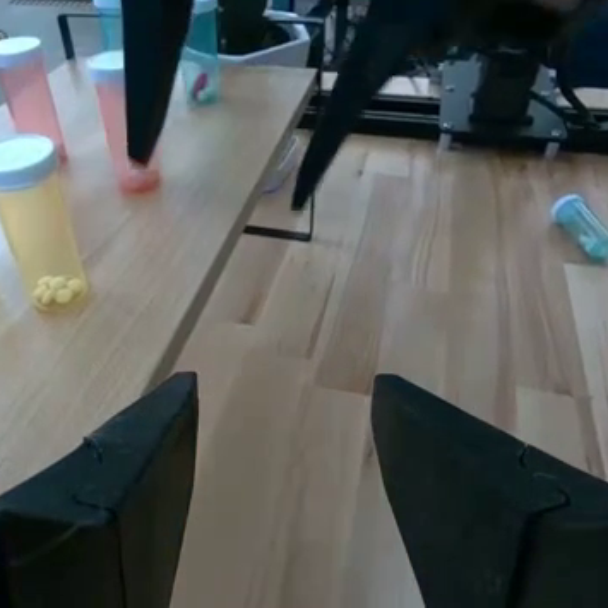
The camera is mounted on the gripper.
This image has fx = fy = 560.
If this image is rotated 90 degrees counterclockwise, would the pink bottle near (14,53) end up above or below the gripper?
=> below
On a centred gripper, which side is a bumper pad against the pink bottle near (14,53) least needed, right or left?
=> right
